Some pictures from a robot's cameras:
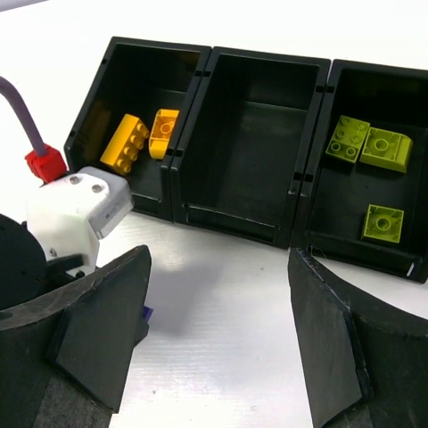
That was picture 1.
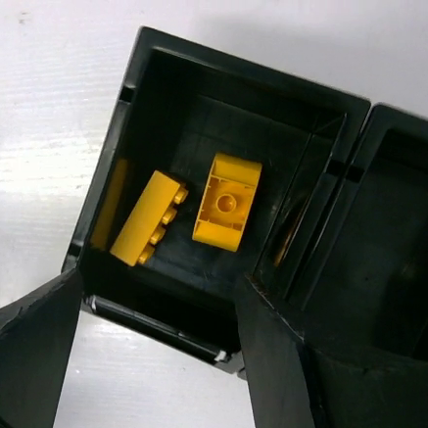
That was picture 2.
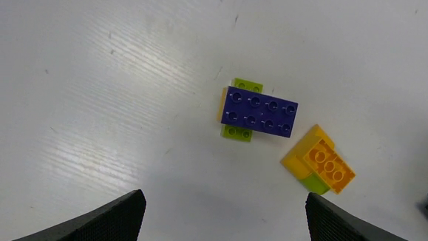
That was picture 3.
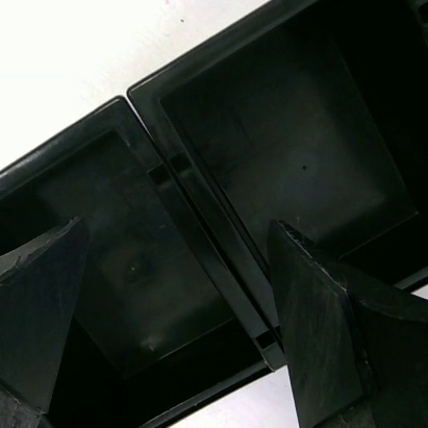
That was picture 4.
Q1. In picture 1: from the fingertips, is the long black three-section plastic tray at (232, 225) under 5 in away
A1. No

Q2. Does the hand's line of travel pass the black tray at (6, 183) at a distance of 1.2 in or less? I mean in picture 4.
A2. No

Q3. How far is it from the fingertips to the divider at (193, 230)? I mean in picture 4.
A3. That's about 1.0 in.

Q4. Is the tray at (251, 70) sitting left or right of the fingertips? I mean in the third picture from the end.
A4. Right, no doubt.

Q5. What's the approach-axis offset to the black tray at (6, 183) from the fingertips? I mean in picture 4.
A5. 0.7 in in the pointing direction.

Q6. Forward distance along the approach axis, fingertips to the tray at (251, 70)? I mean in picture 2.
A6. About 3.9 in.

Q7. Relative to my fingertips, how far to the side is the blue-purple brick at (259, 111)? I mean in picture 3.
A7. It's 1.0 in to the right.

